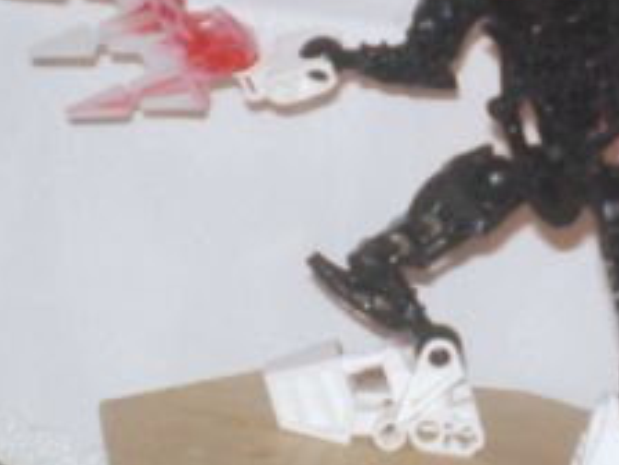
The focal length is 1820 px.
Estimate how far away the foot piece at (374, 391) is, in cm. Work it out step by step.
Opposite edges: (273, 415), (475, 394)
Actual span ≈ 4.3 cm
Span in the image = √((475 - 273)² + (415 - 394)²) = 203 px
Depth = focal length · actual span / span in the image = 1820 · 4.3 / 203 = 38.6 cm
